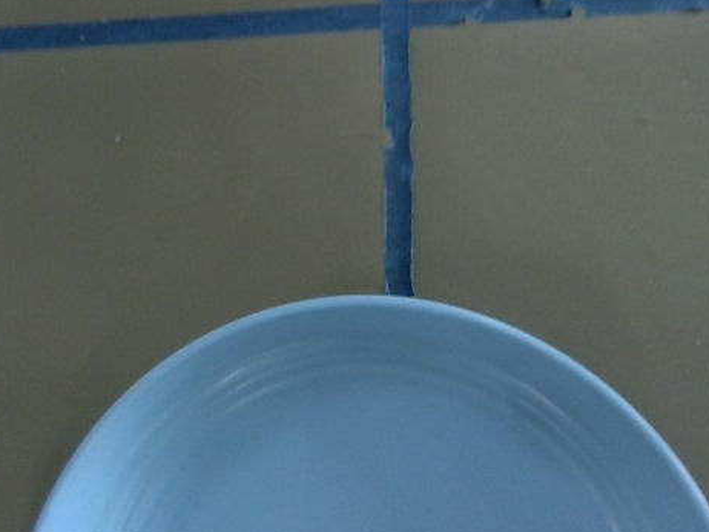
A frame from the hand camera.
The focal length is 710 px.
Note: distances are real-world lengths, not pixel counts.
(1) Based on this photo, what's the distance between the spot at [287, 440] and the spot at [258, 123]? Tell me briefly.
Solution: ~11cm
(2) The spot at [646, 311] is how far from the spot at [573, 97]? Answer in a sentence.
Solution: I get 7cm.
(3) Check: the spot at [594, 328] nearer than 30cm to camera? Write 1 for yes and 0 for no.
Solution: 1
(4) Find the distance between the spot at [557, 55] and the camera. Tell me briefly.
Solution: Somewhere near 24cm.
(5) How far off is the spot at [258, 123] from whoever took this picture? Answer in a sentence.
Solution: The camera is 24cm from the spot at [258, 123].
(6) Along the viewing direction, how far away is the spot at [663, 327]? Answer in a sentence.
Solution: Its depth is about 22cm.
